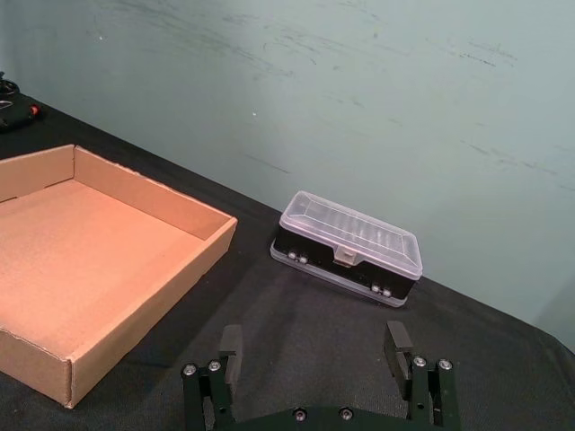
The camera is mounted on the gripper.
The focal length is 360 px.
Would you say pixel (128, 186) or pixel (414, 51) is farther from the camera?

pixel (414, 51)

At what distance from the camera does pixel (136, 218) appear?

approx. 362 mm

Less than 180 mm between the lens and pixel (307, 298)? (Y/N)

N

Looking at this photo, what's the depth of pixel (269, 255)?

approx. 387 mm

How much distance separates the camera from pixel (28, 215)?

approx. 315 mm

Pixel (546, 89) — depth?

approx. 544 mm

